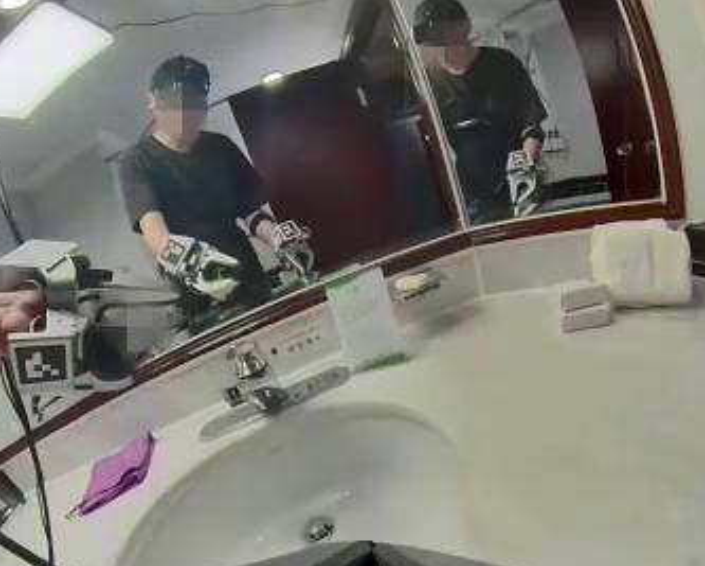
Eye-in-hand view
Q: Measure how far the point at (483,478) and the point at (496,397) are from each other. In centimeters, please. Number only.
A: 11.5
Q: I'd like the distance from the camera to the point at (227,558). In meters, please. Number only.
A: 0.324
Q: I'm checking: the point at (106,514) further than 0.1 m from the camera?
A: Yes.
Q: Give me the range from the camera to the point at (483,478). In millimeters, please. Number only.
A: 213
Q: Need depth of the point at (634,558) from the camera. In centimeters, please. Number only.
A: 10.0
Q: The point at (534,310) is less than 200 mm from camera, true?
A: No.
